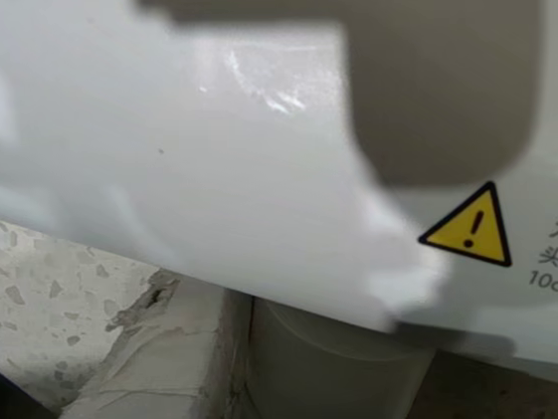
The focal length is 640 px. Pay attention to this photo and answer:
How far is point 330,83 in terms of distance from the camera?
0.069 metres

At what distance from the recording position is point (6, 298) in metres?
0.167

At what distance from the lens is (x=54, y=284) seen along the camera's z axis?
163 mm

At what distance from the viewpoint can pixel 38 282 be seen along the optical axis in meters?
0.164

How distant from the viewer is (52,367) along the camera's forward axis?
0.176m

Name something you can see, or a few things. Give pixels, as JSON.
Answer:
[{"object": "handle", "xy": [321, 395]}]

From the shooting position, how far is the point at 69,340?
0.171 metres
